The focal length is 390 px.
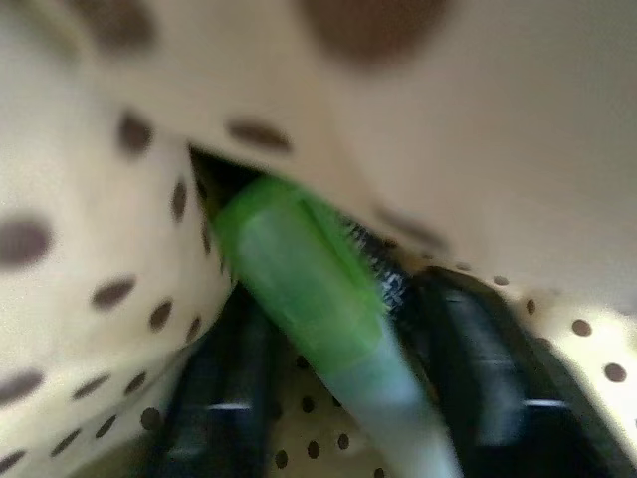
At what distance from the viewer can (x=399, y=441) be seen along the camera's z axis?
8.0 centimetres

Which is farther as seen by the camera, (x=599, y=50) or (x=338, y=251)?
(x=338, y=251)

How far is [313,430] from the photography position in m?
0.090

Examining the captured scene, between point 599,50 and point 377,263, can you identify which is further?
point 377,263

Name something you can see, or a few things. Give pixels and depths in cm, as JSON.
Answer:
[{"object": "green marker", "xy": [308, 290], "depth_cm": 7.0}]

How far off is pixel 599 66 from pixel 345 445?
8.5 centimetres

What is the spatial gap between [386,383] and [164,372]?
4.1 centimetres

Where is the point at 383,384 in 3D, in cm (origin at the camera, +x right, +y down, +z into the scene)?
(1.4, 2.8, 7.6)

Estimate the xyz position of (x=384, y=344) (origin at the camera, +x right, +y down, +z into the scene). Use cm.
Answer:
(1.3, 2.0, 7.4)

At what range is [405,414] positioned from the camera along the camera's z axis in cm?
7.7

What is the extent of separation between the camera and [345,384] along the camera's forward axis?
7.7 cm

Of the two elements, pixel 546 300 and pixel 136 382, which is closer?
pixel 136 382

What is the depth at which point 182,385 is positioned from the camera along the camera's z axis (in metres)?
0.063

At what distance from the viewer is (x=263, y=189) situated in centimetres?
6.6

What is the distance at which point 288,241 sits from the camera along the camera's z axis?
0.068 m

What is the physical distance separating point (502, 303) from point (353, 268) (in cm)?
2.9

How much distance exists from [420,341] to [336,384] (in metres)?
0.019

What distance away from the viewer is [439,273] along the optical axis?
0.080m
